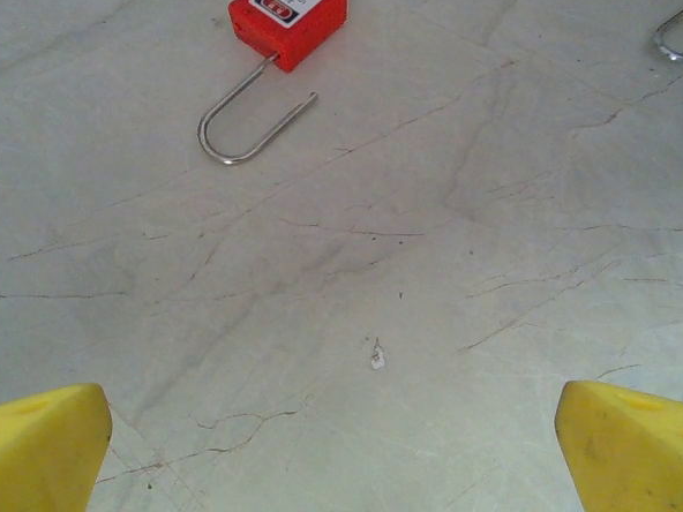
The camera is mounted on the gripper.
In the gripper's forward direction, the gap from the tips to the red padlock at (284, 16) measures 17 cm.
In the wrist camera view, aligning the jaws with the red padlock at (284, 16) takes a move of 2 cm to the left and 7 cm up.
